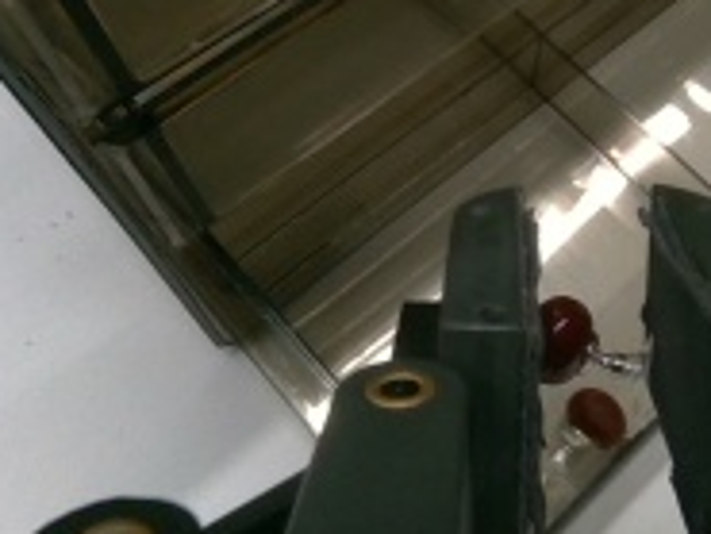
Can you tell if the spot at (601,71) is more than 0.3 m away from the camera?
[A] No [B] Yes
[A] No
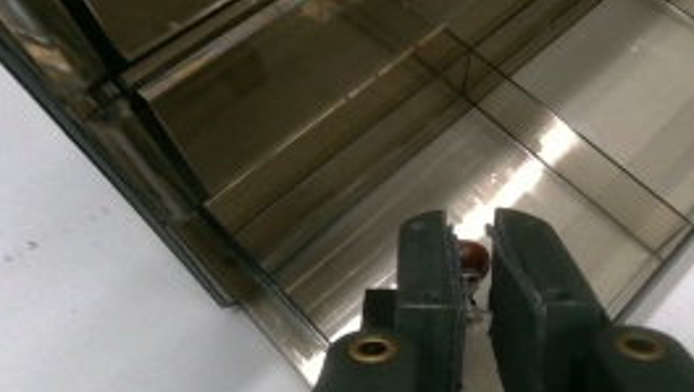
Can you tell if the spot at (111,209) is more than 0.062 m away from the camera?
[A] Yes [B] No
[A] Yes
